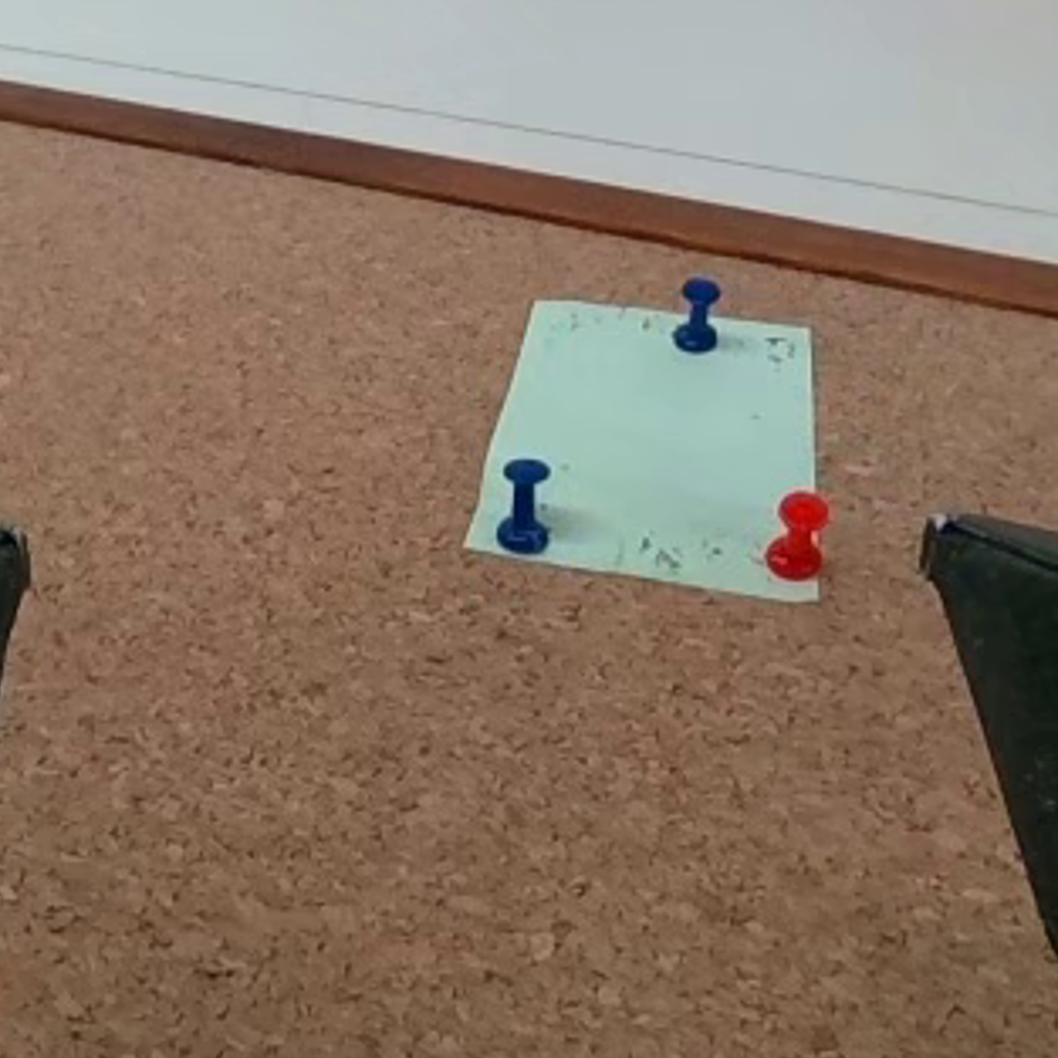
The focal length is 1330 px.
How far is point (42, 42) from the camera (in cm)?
40.9
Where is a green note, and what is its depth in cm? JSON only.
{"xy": [647, 447], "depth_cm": 21.7}
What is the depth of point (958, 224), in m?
0.308
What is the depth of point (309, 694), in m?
0.175
